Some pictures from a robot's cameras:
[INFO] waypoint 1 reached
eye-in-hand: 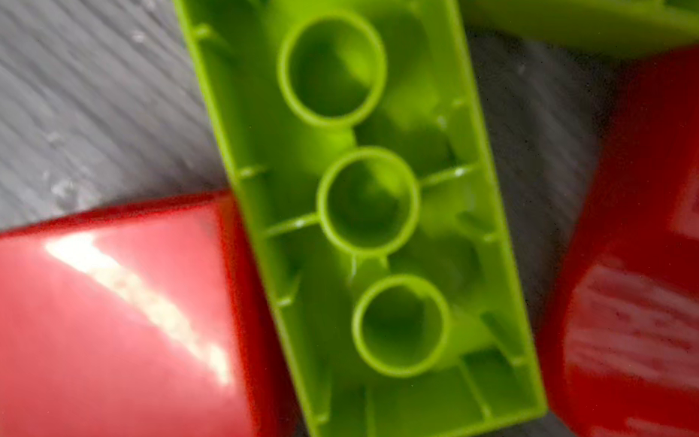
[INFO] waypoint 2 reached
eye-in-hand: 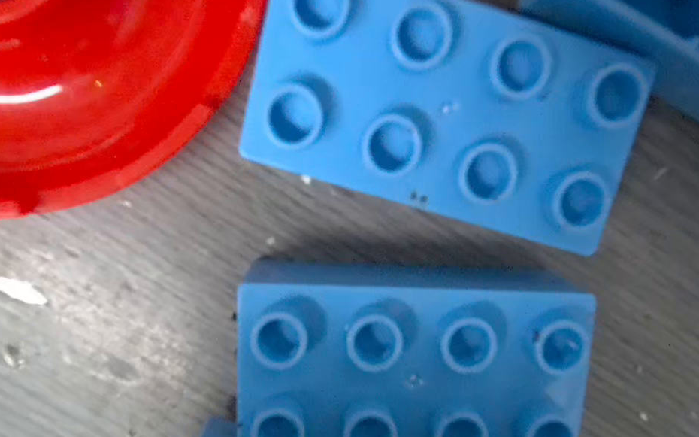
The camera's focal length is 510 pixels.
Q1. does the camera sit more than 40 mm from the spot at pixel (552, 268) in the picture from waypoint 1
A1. Yes.

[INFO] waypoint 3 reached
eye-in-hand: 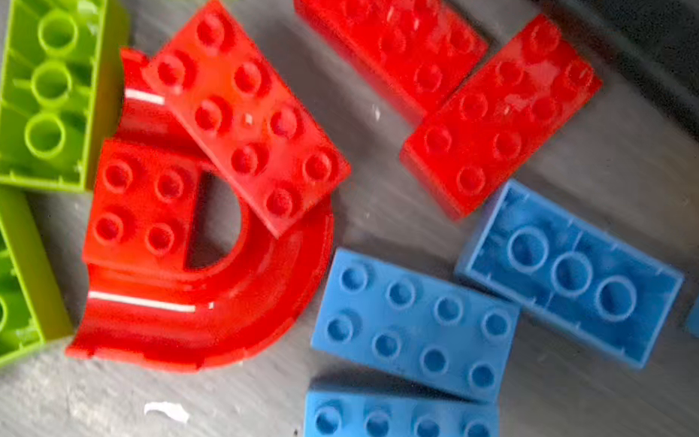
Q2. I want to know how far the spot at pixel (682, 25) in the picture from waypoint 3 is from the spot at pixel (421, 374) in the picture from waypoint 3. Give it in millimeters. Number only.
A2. 125

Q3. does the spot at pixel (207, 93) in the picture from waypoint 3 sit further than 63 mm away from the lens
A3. Yes.

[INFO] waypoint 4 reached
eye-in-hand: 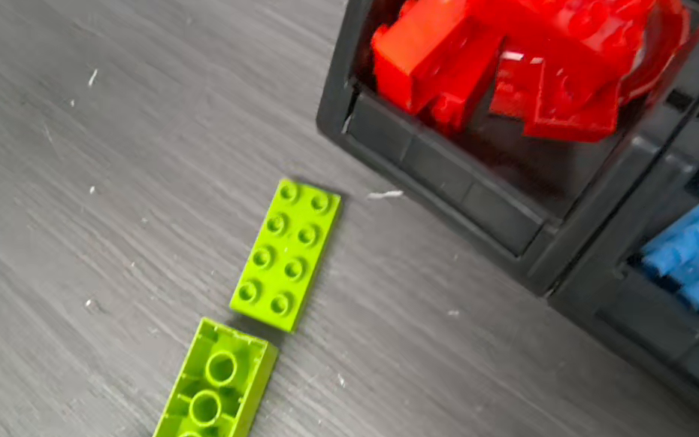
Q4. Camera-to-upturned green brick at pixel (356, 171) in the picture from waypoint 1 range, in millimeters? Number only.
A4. 69

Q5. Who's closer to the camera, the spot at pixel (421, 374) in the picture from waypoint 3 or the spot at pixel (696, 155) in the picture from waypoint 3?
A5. spot at pixel (421, 374) in the picture from waypoint 3

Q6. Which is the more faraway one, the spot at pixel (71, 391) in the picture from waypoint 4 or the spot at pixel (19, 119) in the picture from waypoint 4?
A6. spot at pixel (19, 119) in the picture from waypoint 4

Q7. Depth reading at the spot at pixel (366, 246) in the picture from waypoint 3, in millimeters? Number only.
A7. 187

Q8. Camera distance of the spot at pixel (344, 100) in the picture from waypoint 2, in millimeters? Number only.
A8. 82

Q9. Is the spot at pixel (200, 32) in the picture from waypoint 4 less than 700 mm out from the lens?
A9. Yes.

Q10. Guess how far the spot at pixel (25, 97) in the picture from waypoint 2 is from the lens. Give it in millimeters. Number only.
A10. 89

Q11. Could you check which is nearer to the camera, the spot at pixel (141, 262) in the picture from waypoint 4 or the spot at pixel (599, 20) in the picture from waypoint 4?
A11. spot at pixel (599, 20) in the picture from waypoint 4

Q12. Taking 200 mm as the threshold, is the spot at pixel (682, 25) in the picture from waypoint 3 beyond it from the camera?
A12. No.

